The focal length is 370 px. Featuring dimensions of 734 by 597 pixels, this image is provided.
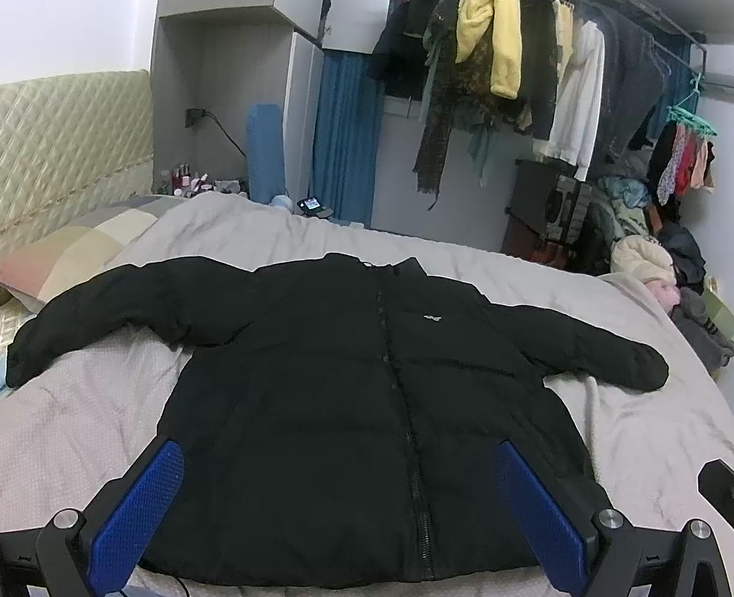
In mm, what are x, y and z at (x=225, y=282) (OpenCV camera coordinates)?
(-251, -32, 634)

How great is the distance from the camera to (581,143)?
1.355 metres

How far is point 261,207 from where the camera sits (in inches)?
46.85

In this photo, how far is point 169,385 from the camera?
0.445 meters

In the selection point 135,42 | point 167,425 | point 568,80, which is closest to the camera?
point 167,425

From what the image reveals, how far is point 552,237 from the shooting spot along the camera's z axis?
78.34 inches

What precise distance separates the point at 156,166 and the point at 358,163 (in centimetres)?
136.3

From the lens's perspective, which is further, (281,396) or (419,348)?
(419,348)

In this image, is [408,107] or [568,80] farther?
[408,107]

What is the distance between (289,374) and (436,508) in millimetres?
272

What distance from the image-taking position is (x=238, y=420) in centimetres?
40.0

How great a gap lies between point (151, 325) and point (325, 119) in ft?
6.737

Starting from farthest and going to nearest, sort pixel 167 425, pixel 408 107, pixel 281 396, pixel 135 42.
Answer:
pixel 408 107, pixel 135 42, pixel 281 396, pixel 167 425

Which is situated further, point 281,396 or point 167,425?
point 281,396

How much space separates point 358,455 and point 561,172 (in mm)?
2039

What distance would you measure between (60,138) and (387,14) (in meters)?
1.910

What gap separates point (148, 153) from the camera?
44.73 inches

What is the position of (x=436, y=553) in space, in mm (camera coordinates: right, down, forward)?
(66, 221, 270)

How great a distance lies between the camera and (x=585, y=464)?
1.346 ft

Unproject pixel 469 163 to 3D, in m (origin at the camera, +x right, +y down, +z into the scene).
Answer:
(0.706, -0.930, 2.391)

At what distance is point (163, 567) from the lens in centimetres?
22.5

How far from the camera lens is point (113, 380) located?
444 mm

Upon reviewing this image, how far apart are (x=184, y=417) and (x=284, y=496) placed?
0.155 m
